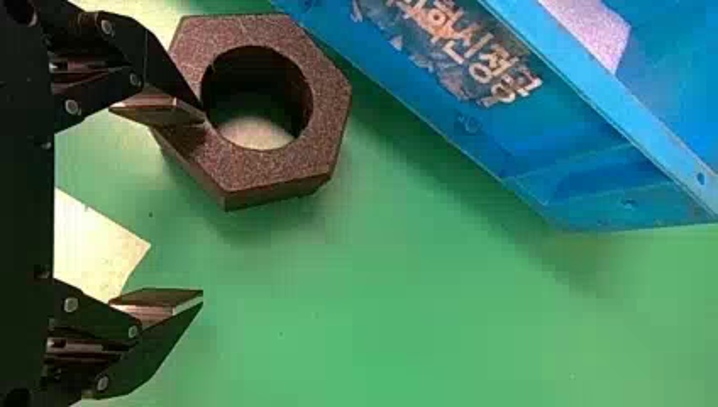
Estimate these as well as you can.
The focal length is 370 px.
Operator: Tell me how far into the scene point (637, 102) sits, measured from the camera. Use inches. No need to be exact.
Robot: about 7 inches
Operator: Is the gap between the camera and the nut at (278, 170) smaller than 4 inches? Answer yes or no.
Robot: no
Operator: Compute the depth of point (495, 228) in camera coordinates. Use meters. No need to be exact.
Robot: about 0.26 meters
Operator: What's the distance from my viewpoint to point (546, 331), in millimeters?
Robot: about 265 millimeters
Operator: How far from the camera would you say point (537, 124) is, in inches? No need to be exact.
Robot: about 9 inches
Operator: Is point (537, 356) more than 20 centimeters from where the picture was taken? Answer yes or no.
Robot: yes
